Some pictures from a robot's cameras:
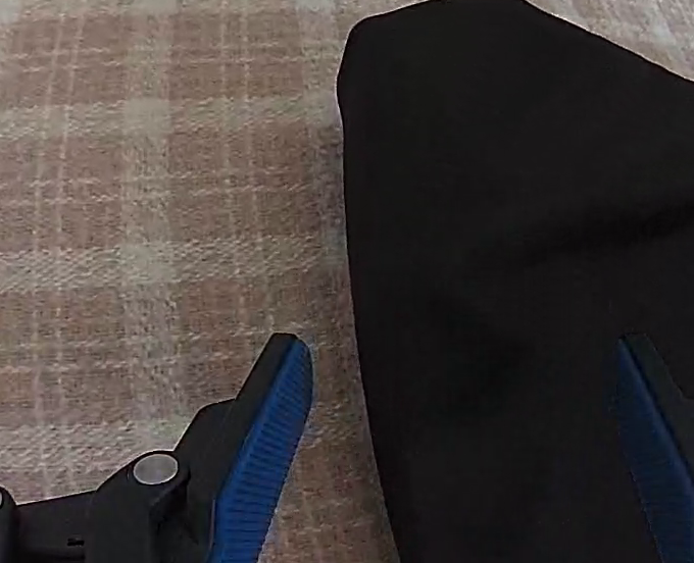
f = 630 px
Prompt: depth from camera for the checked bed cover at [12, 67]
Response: ~5.8 inches

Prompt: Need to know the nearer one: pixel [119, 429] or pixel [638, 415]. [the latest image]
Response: pixel [638, 415]

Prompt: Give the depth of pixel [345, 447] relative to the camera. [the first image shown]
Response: ~5.2 inches

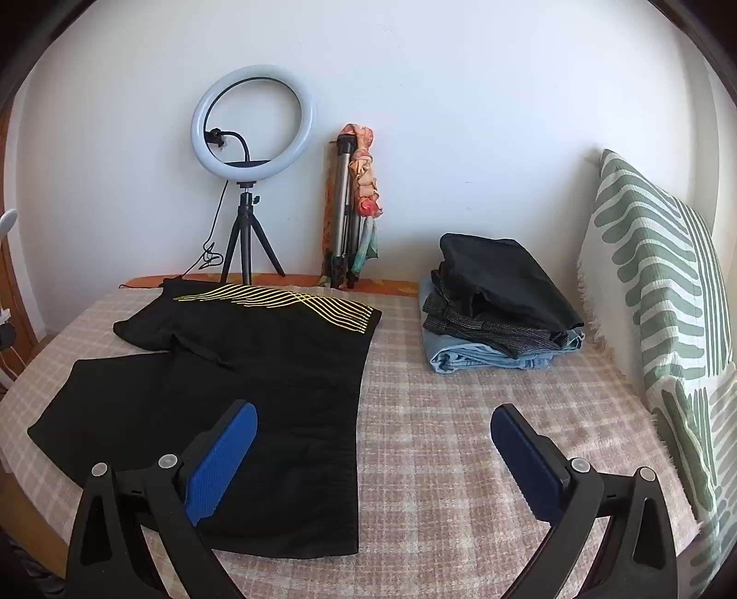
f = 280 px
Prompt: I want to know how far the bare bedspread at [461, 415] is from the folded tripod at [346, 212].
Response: ~14.9 inches

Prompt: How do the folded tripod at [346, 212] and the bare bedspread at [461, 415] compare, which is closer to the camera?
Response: the bare bedspread

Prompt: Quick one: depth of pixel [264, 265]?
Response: ~24.1 inches

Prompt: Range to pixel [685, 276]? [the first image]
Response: ~5.7 inches

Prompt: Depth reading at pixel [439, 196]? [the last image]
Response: ~20.6 inches

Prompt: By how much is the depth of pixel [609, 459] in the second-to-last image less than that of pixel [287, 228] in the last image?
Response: 17.3 inches

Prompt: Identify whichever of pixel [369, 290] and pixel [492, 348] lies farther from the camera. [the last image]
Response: pixel [369, 290]

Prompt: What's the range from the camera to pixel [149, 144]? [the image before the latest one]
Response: ~5.8 inches

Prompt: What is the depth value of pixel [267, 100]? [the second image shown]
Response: ~16.4 inches

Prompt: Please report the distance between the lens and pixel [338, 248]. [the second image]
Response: ~19.9 inches

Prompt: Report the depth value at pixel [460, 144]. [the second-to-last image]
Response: ~4.7 inches

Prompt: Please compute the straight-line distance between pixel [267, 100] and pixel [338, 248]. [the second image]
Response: ~13.9 inches

